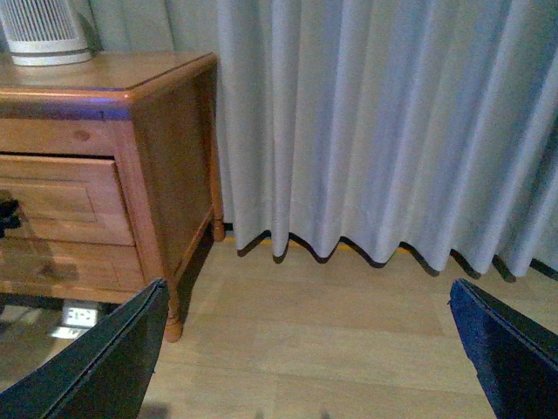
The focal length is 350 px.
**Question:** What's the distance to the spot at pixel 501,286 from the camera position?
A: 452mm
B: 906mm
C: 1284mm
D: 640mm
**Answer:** B: 906mm

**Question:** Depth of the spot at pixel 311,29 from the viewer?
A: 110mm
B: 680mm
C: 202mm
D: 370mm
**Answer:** B: 680mm

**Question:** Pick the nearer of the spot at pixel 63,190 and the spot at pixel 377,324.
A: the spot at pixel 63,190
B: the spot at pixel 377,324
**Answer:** A: the spot at pixel 63,190

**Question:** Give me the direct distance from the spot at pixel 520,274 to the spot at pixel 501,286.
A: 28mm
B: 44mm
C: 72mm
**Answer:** C: 72mm

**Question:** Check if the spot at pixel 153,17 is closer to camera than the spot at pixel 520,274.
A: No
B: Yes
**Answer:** B: Yes

